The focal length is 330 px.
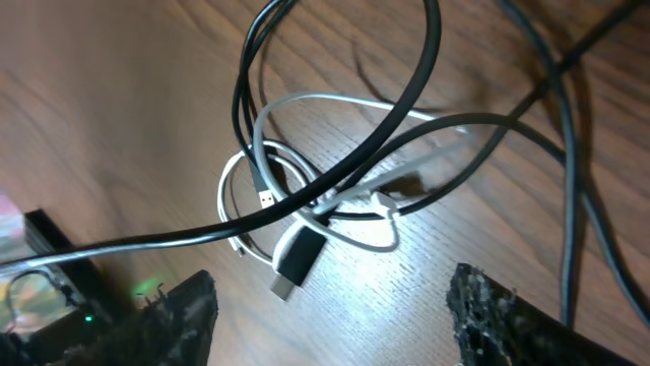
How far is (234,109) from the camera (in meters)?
0.233

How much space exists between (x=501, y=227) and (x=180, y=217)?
27.2cm

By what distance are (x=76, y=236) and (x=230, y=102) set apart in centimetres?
37.5

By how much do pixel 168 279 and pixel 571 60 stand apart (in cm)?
39.0

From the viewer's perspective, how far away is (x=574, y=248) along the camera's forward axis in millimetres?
158

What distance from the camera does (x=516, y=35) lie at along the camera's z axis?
0.480ft

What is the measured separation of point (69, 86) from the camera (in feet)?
1.158

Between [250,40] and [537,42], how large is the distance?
16.0cm

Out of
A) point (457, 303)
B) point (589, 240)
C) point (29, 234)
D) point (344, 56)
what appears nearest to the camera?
point (457, 303)

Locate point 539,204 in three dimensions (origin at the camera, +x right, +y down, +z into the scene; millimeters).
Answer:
(107, 11, 160)

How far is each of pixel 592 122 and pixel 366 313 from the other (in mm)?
174

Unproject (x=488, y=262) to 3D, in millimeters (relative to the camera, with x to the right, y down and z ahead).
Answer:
(92, 45, 181)

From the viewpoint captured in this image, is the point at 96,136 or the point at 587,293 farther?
the point at 96,136

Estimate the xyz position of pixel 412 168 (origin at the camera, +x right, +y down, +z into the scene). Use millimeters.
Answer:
(52, -8, 187)

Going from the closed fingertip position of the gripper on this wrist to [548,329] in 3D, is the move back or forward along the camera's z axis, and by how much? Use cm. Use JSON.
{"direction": "back", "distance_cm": 3.6}

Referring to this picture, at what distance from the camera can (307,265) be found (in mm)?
119

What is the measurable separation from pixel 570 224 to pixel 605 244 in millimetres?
16

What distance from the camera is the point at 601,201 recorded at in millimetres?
148

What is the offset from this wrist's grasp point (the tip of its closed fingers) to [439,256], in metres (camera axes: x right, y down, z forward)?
(0.070, 0.010, 0.100)

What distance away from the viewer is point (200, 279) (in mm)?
89

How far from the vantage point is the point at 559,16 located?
0.451ft

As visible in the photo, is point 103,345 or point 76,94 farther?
point 76,94

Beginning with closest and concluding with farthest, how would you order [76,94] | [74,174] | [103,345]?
[103,345] → [76,94] → [74,174]

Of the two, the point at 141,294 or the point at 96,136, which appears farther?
the point at 141,294

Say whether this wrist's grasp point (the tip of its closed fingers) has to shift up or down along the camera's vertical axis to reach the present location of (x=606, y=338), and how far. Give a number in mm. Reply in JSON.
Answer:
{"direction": "down", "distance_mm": 43}

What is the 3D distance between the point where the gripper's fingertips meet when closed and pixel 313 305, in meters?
0.176

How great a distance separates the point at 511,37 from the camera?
14.7cm
